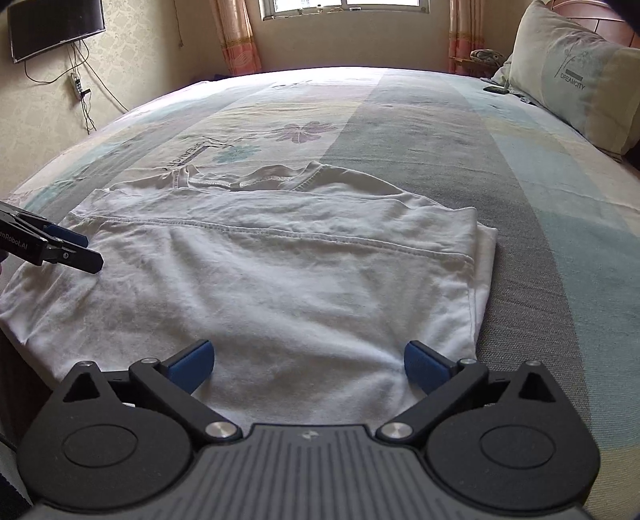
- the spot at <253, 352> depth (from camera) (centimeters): 16
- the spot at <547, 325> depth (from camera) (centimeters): 15
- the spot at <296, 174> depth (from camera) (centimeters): 31
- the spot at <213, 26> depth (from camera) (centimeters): 190
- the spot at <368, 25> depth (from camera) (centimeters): 169
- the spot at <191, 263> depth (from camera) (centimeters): 22
